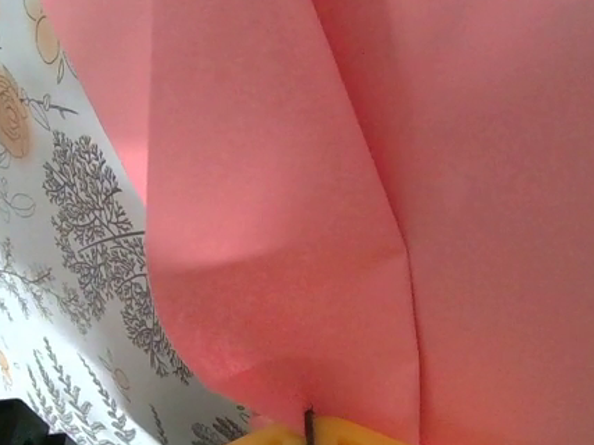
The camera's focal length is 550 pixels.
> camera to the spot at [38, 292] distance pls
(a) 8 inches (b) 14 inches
(a) 8 inches
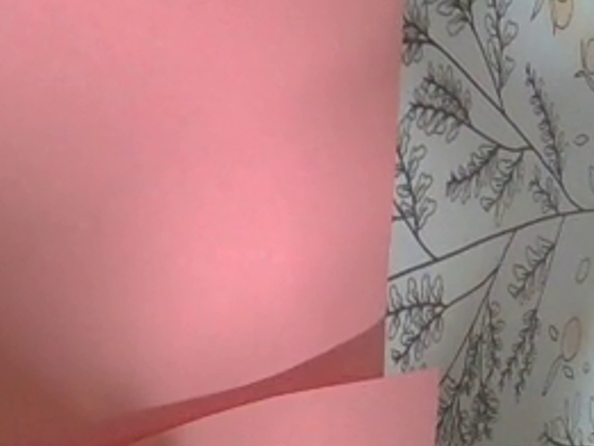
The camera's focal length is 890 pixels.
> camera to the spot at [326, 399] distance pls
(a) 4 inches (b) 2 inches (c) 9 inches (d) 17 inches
(a) 4 inches
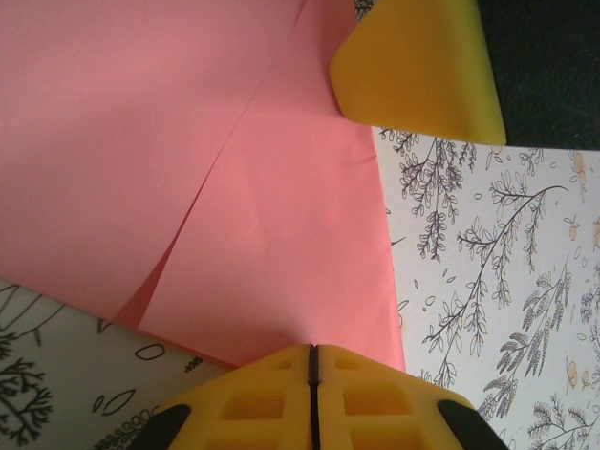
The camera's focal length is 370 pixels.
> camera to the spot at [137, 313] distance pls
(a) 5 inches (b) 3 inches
(b) 3 inches
